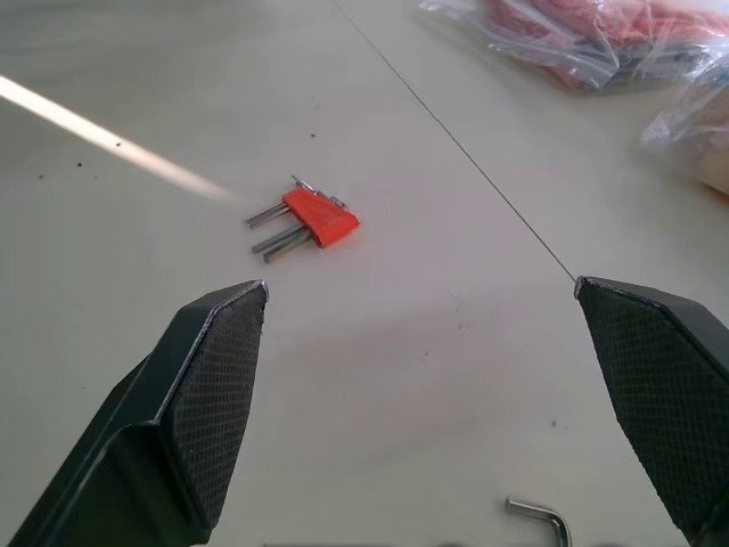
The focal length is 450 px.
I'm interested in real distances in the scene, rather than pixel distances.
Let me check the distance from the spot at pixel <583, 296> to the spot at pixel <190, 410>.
approximately 8.3 centimetres
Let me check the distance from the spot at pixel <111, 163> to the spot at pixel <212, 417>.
approximately 29.1 centimetres
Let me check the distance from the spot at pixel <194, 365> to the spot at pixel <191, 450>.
approximately 1.2 centimetres
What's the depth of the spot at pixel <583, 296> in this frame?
approximately 9.9 centimetres
